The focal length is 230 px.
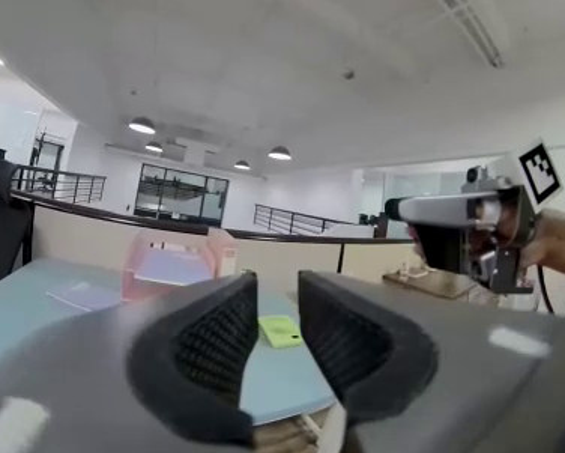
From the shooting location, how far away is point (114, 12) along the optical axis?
1.75m

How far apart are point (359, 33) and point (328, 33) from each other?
1.458 feet

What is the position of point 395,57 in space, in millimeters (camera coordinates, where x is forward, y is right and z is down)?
(2576, 1790, -2408)

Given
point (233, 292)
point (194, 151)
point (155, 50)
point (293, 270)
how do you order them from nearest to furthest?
point (233, 292) → point (293, 270) → point (155, 50) → point (194, 151)

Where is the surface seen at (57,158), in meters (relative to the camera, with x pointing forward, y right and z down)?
(3.450, -4.888, -1.132)

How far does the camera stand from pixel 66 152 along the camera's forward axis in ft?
11.55

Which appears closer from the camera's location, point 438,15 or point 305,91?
point 438,15

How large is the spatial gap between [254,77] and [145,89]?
2644mm

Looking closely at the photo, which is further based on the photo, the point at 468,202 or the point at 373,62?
the point at 373,62

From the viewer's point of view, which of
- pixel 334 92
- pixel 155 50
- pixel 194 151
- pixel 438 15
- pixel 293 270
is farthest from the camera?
pixel 194 151

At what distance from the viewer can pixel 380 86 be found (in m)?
3.45

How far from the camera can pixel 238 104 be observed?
4516 millimetres

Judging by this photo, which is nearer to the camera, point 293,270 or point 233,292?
point 233,292

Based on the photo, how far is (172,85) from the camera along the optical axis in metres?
3.77

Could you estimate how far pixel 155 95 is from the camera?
4128 mm

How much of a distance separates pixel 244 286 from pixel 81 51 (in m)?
4.52

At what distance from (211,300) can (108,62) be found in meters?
5.21

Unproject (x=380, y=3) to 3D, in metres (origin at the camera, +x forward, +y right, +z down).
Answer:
(1.681, 1.232, -2.465)

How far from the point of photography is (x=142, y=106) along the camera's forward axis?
4537 millimetres

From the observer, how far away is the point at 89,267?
88.5 centimetres

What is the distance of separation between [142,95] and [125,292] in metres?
5.59

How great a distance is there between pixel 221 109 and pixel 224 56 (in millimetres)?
1887

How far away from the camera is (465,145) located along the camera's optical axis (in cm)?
269.0
